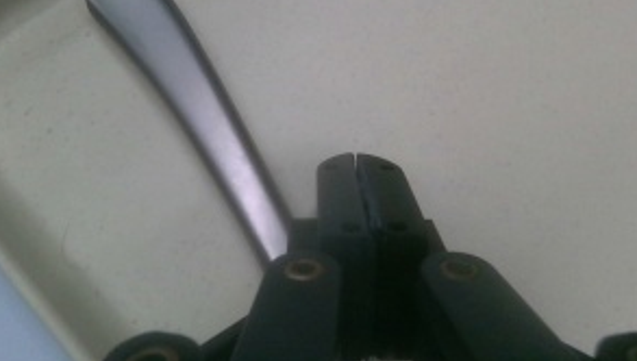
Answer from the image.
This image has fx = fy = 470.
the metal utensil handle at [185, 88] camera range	116 mm
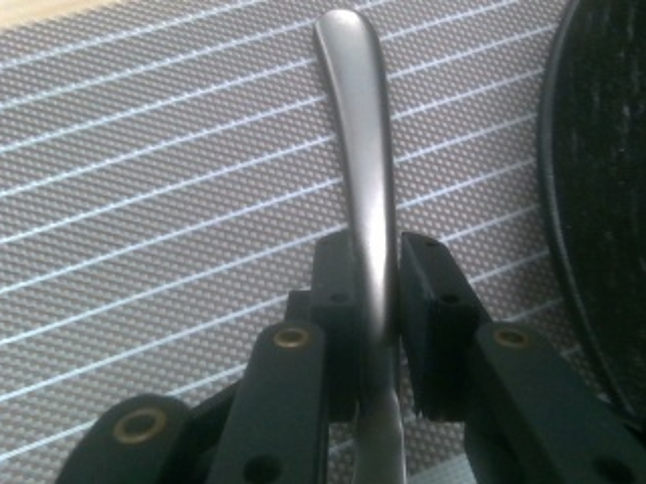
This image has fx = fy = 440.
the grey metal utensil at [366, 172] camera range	104 mm
